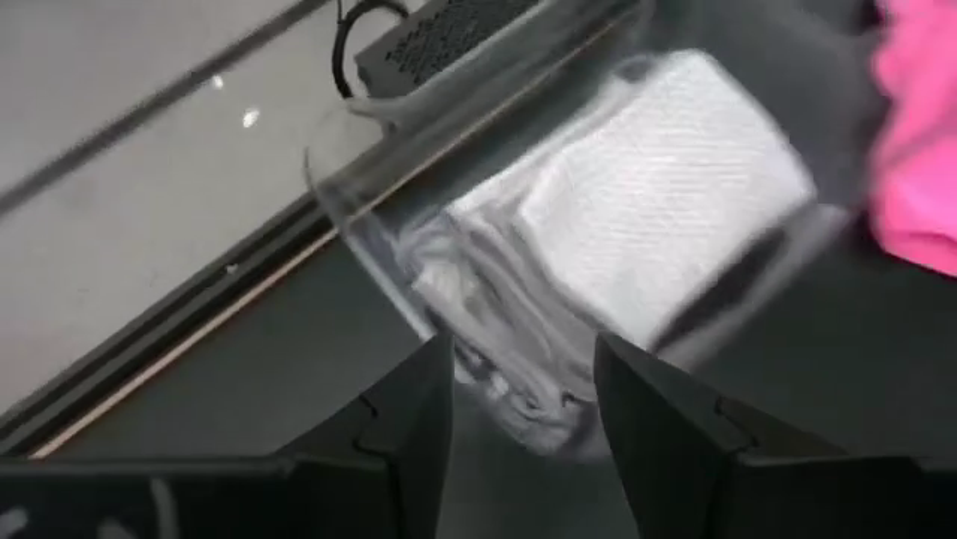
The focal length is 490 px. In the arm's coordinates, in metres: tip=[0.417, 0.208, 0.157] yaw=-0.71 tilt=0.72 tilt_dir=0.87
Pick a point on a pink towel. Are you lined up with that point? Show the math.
Pink towel: pixel (915, 59)
Where the gripper would land if lowered straight down: (506, 418)
Offset right in the picture: about 0.270 m
Offset up in the picture: about 0.219 m
Picture right, in the arm's axes = (cos(yaw), sin(yaw)) = (cos(-0.71), sin(-0.71)) = (0.758, -0.652)
Picture up, in the arm's axes = (-sin(yaw), cos(yaw)) = (0.652, 0.758)
Move = offset right * picture right + offset up * picture up = 0.270 * (0.758, -0.652) + 0.219 * (0.652, 0.758) = (0.347, -0.010) m
New position = tip + move = (0.417, 0.208) + (0.347, -0.010) = (0.764, 0.198) m
Length of the move = sqrt(0.347^2 + (-0.010)^2) = 0.347 m
Lined up (within 0.02 m)? 0.347 >= 0.02, so no
